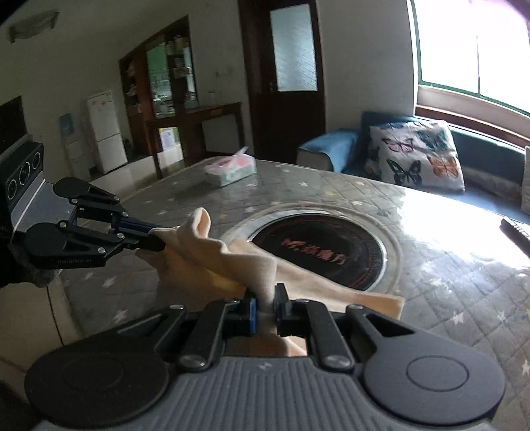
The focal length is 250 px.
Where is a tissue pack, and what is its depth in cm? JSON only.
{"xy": [232, 169], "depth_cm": 63.4}
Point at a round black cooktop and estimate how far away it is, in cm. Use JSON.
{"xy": [325, 252], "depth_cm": 39.3}
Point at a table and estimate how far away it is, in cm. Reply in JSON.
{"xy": [431, 265], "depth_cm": 33.0}
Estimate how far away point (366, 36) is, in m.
1.364
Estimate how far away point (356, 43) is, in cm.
144.2
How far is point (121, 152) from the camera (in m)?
3.620
